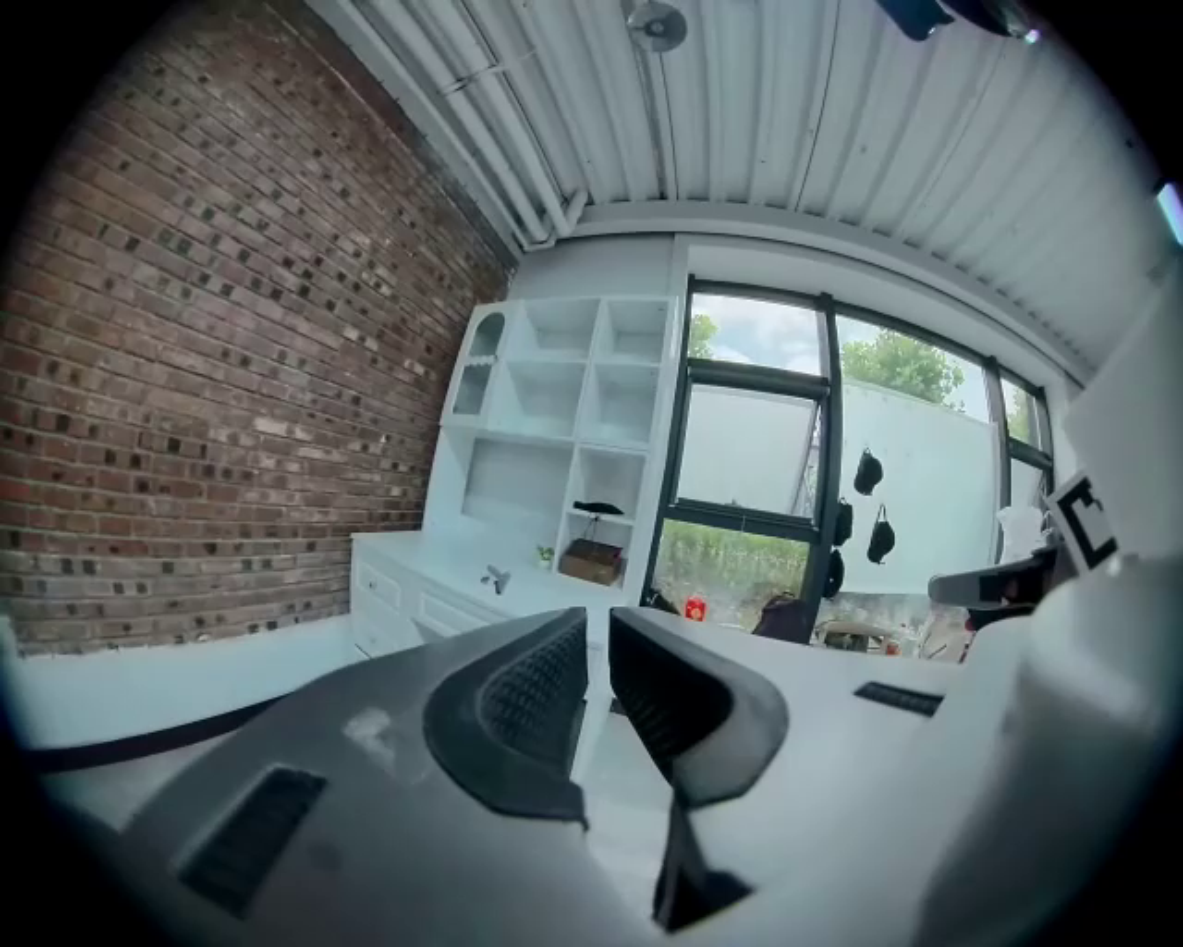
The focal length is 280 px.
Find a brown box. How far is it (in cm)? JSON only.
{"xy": [588, 561], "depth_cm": 95.1}
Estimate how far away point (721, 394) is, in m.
1.58
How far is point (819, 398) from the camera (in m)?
1.35
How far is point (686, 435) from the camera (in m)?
1.61
